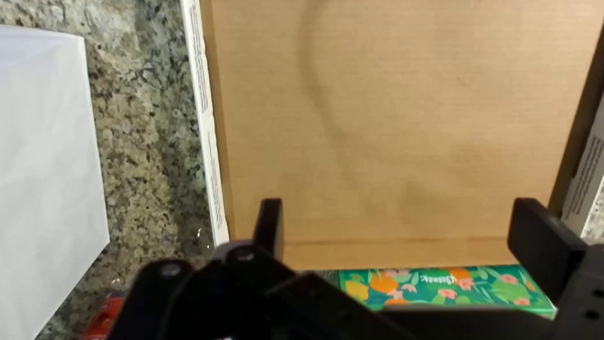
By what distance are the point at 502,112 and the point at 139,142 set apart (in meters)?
0.374

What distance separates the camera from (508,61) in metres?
0.401

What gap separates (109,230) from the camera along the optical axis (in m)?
0.482

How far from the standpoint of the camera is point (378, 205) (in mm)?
472

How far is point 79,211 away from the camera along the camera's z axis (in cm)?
40.9

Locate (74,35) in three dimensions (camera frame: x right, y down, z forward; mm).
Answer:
(-201, -119, 384)

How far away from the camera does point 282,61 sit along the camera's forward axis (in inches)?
15.72

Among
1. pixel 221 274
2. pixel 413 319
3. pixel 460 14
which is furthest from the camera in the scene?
pixel 460 14

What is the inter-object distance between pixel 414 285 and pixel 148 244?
0.304m

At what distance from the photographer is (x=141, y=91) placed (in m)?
0.418

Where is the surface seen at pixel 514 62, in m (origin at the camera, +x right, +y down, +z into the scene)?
(0.207, -0.104, 0.402)

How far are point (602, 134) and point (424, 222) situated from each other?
0.666 feet

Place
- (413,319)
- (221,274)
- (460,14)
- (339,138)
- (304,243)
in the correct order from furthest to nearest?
1. (304,243)
2. (339,138)
3. (460,14)
4. (221,274)
5. (413,319)

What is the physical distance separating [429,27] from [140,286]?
36.2 centimetres

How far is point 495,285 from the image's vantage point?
1.488ft

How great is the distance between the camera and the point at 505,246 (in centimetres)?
49.2

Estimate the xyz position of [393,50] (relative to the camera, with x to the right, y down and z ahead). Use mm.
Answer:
(87, -113, 395)

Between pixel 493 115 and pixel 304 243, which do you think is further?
pixel 304 243

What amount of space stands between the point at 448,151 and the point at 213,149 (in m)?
0.246

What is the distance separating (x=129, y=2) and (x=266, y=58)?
12.9 cm

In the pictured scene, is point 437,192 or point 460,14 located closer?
point 460,14

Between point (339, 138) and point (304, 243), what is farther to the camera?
point (304, 243)

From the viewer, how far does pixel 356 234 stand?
48.8 centimetres
